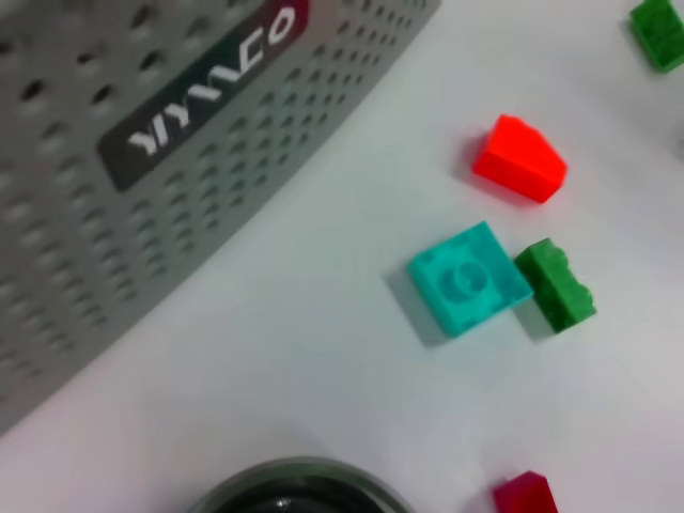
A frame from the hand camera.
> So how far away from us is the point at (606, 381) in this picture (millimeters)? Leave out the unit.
240
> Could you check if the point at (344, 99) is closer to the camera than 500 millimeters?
Yes
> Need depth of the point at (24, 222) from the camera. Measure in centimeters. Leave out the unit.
11.5
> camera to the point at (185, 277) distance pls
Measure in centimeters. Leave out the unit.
21.6
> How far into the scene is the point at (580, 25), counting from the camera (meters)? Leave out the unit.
0.300
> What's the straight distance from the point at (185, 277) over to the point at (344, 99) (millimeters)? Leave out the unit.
80
